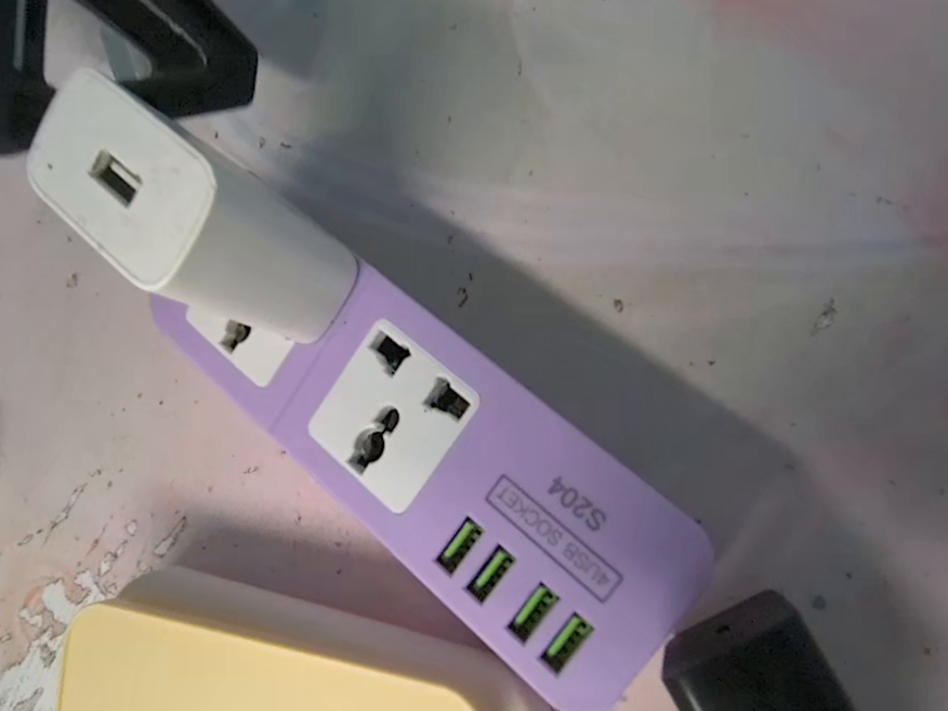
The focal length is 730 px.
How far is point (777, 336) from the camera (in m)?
0.179
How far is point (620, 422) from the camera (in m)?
0.190
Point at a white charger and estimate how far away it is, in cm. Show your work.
Location: (171, 212)
Opposite edges: (134, 284), (229, 161)
Span in the image = sqrt((229 - 134)**2 + (284 - 161)**2) = 155 px
Physical span ~ 2.9 cm
Distance = focal length * physical span / span in the image = 730 * 2.9 / 155 = 13.7 cm
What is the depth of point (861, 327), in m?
0.172
